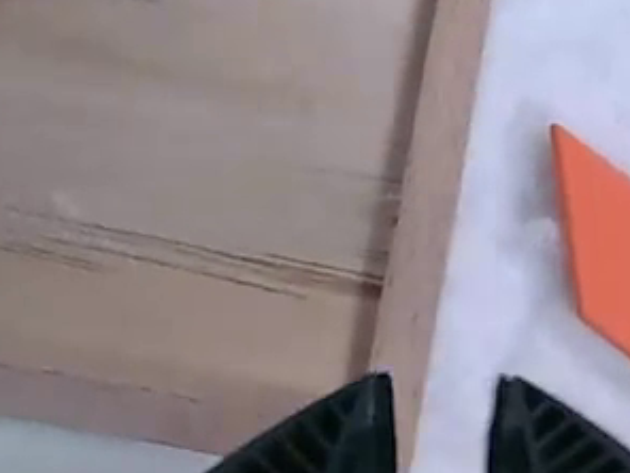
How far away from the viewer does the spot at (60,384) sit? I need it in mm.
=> 183 millimetres
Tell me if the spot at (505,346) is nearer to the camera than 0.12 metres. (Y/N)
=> N
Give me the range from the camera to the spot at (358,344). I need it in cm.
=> 17 centimetres
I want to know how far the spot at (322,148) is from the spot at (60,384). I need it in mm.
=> 64 millimetres
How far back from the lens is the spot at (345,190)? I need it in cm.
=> 18 centimetres
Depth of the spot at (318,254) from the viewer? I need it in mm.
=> 177 millimetres
